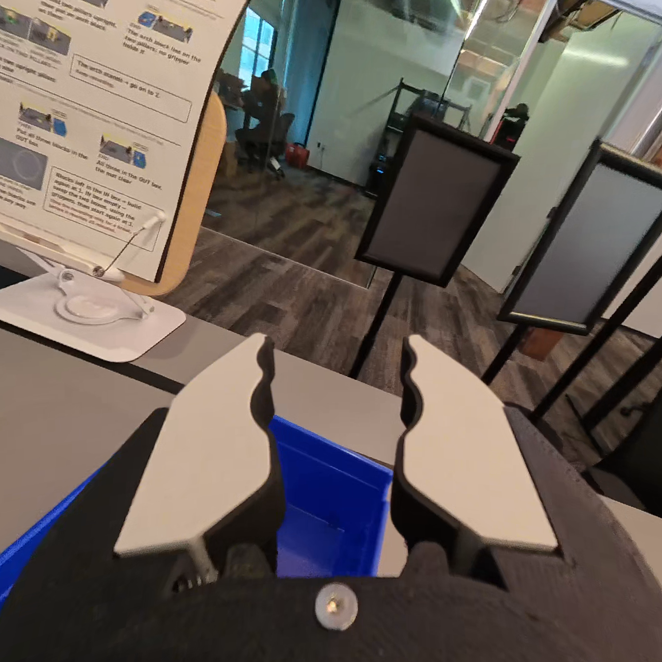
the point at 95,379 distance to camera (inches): 17.8
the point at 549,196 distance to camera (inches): 140.8
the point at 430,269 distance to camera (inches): 34.6
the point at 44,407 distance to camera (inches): 15.7
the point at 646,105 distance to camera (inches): 120.2
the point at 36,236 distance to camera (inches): 16.3
